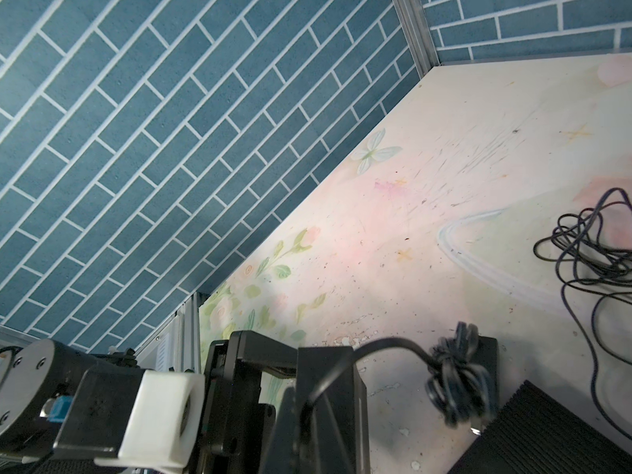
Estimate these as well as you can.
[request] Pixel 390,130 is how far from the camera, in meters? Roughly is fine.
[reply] 0.54 meters
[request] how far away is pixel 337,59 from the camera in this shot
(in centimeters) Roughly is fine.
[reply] 56 centimeters
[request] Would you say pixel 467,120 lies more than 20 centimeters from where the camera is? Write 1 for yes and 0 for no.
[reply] 1
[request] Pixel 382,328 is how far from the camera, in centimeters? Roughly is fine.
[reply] 31 centimeters
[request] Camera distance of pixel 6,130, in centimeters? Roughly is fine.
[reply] 40 centimeters
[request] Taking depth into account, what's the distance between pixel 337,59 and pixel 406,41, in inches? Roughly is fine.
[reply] 7 inches
